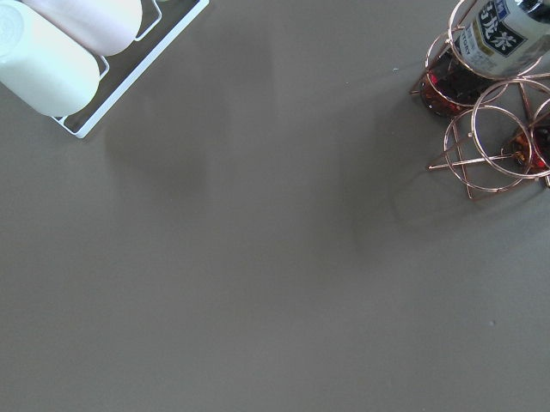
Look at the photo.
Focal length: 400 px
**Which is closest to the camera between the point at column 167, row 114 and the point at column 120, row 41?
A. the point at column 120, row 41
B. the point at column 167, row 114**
A. the point at column 120, row 41

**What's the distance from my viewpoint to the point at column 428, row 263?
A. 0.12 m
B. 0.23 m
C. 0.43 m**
C. 0.43 m

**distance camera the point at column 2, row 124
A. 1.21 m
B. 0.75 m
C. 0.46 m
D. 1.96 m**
C. 0.46 m

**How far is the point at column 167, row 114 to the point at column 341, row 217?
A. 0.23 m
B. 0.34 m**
A. 0.23 m

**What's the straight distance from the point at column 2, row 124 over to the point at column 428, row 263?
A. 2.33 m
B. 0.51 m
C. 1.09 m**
B. 0.51 m

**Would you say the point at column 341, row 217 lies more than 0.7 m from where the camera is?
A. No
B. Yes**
A. No

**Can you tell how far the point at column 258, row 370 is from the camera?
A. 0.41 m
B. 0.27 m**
A. 0.41 m

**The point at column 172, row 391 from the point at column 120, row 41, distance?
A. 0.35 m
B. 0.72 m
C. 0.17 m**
A. 0.35 m

